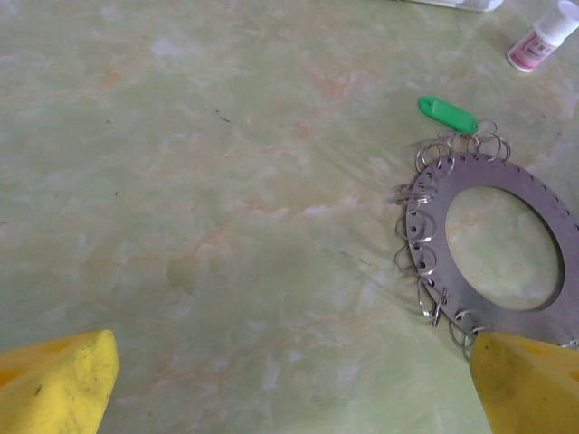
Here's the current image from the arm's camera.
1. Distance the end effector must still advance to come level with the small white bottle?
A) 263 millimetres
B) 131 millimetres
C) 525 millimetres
A)
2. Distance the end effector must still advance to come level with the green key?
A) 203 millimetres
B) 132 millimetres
A)
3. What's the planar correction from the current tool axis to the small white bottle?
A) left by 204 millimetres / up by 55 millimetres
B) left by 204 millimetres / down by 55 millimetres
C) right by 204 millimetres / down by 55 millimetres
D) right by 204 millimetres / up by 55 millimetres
D)
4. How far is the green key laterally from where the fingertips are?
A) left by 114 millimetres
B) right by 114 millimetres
B)
